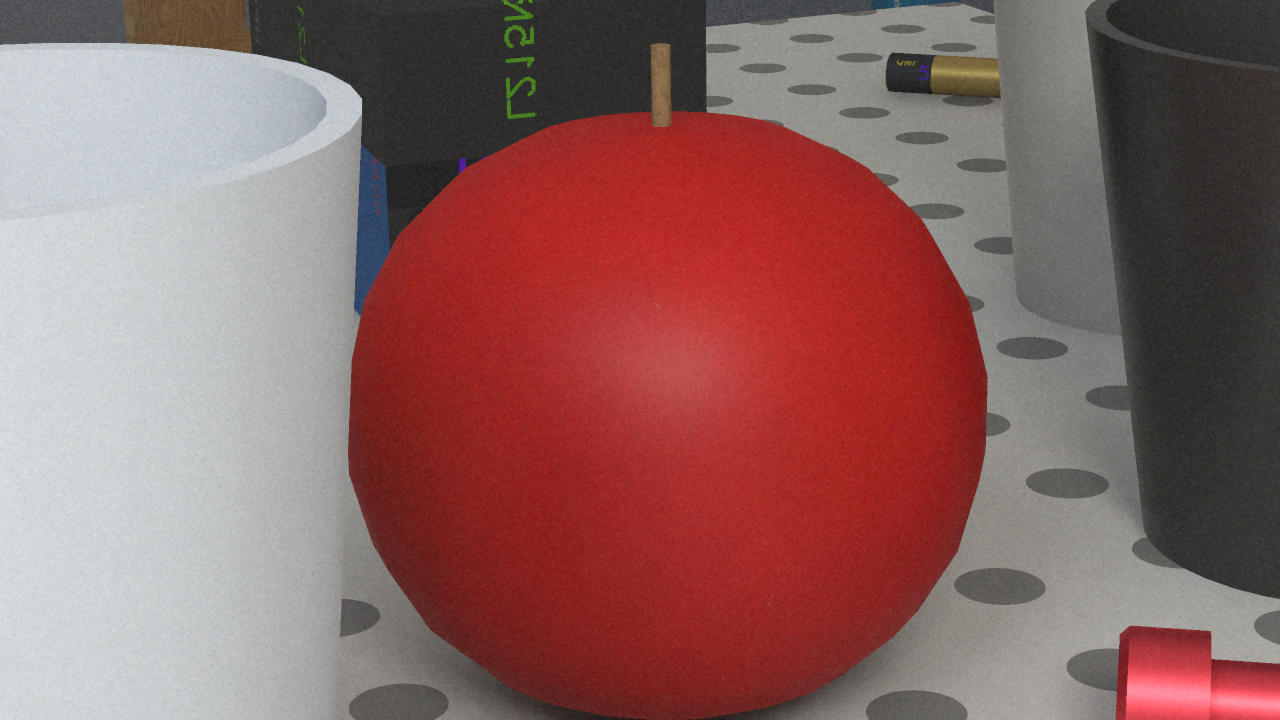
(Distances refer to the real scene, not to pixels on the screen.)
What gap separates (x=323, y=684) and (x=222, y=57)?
5.9 cm

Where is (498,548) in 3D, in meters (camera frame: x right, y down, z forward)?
(-0.017, 0.022, 0.298)

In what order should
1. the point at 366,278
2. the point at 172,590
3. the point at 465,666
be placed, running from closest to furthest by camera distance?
the point at 172,590, the point at 465,666, the point at 366,278

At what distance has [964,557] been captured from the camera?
381 mm

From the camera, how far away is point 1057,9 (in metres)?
0.462

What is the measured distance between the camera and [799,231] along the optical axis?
0.300 meters

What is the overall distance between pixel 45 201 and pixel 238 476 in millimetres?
54

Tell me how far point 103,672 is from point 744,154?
5.33 inches

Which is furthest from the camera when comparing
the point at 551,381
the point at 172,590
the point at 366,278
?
the point at 366,278

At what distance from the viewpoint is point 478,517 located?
29.8 centimetres

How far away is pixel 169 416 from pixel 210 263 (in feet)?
0.040

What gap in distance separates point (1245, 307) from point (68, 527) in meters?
0.203

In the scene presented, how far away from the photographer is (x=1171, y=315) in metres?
0.359

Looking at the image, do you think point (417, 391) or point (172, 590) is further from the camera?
point (417, 391)

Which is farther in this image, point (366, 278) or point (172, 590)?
point (366, 278)

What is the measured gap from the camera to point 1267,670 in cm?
30.9

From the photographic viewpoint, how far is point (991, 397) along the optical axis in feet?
1.473

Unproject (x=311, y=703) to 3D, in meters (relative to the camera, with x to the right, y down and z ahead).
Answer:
(-0.028, 0.030, 0.217)

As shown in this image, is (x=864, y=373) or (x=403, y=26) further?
(x=403, y=26)

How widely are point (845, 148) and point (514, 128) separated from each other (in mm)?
173

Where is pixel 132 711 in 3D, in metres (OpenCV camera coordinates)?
(-0.040, 0.028, 0.200)

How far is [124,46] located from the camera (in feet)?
0.782

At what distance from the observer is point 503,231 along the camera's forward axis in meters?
0.303
